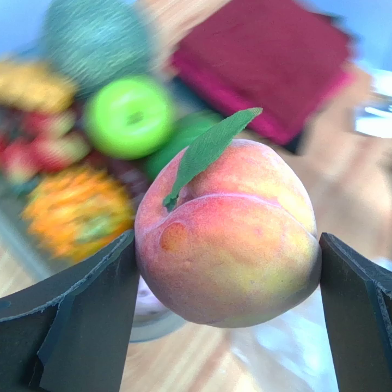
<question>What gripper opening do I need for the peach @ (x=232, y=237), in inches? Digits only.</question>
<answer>2.6</answer>
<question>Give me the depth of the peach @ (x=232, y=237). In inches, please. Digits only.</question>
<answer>4.4</answer>
